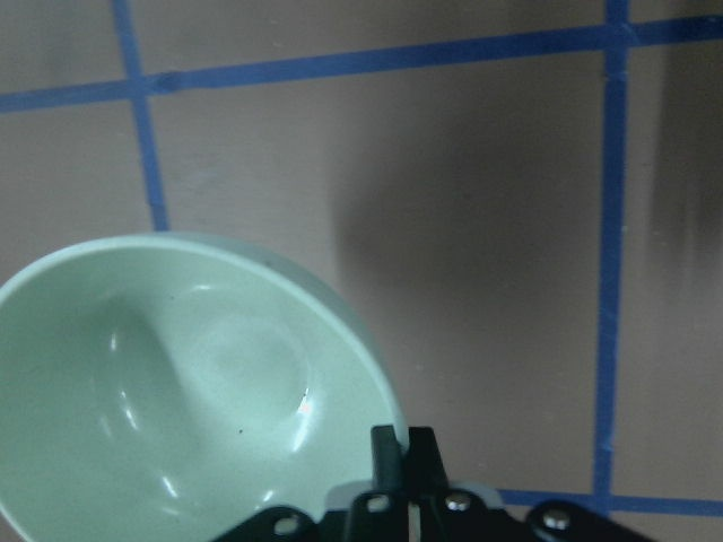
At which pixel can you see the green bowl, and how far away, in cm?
(171, 374), 20.9 centimetres

